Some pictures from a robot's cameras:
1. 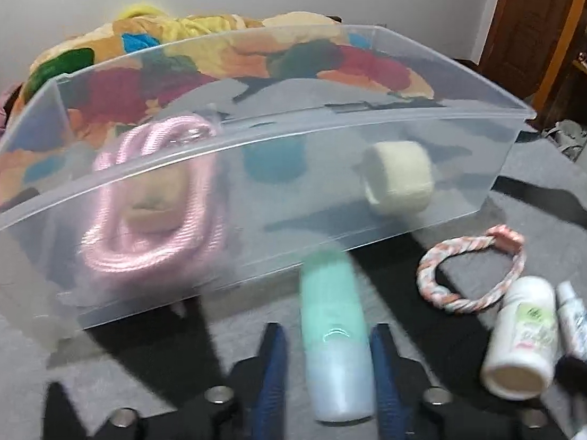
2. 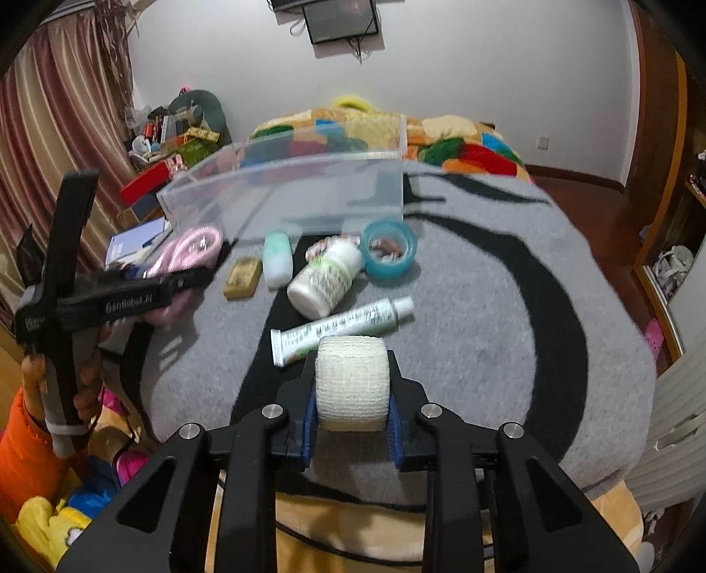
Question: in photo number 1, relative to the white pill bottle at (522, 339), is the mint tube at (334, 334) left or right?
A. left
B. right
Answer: A

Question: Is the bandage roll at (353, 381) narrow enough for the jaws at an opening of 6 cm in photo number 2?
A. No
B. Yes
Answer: B

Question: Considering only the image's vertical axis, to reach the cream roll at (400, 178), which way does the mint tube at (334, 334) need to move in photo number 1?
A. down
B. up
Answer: B

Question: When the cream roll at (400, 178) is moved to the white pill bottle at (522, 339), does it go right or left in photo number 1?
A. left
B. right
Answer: B

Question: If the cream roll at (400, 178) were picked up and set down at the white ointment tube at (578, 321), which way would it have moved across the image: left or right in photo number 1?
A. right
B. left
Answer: A

